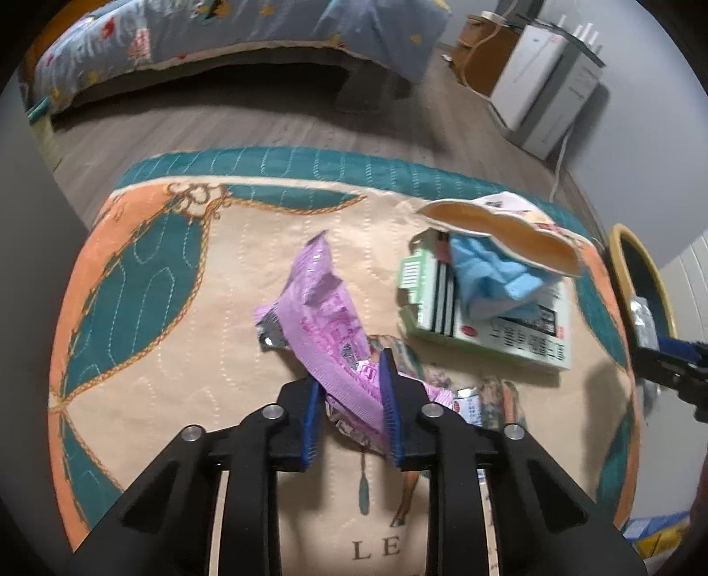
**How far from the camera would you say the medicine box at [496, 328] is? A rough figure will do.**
It's 14cm away.

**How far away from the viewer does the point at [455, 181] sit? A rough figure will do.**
Looks like 20cm.

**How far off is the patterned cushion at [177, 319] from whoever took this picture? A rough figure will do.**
Looks like 13cm.

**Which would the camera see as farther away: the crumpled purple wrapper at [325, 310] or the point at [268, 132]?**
Farther: the point at [268, 132]

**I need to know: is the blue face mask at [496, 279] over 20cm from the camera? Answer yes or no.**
No.

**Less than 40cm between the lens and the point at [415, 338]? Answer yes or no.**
Yes.

